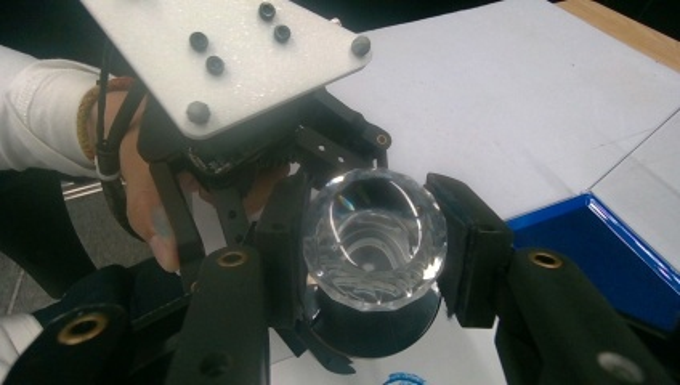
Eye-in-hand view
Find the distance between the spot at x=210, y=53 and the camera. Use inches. Roughly 3.7 inches from the viewpoint.
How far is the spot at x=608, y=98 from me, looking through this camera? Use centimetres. 34.0 centimetres from the camera.
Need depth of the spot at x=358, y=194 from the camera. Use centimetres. 8.9 centimetres.
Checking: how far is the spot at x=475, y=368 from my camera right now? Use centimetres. Close to 19.3 centimetres.
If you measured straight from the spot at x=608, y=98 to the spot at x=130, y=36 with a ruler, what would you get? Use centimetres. Roughly 40.9 centimetres in a straight line.
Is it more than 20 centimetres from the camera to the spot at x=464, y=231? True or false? False.
